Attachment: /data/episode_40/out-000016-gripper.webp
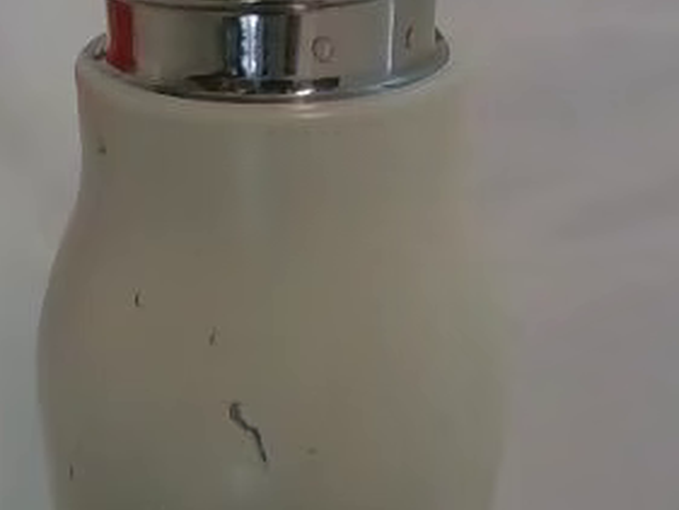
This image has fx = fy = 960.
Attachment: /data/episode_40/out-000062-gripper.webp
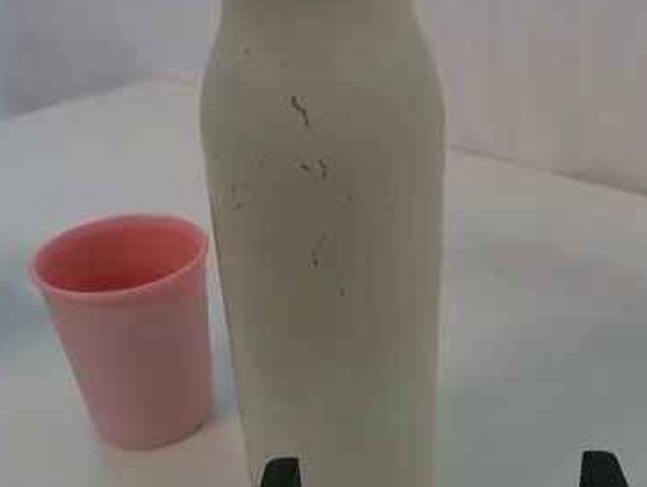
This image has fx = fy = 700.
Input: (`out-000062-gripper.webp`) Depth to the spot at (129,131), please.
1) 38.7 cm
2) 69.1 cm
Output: 2
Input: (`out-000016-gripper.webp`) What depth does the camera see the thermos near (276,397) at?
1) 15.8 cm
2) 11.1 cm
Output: 2
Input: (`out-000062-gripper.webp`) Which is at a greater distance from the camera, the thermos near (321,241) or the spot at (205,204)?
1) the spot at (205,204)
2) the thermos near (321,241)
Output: 1
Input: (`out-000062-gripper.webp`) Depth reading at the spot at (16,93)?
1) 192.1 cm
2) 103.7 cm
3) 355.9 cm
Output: 2
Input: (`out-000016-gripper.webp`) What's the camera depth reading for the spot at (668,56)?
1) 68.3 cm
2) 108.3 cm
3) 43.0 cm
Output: 3
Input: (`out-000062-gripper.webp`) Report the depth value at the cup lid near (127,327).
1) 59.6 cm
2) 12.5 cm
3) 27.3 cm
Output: 3
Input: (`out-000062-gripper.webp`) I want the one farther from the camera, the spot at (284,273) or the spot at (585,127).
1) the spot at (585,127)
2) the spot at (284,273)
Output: 1
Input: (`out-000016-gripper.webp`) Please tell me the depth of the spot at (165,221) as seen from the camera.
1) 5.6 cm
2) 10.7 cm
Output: 2
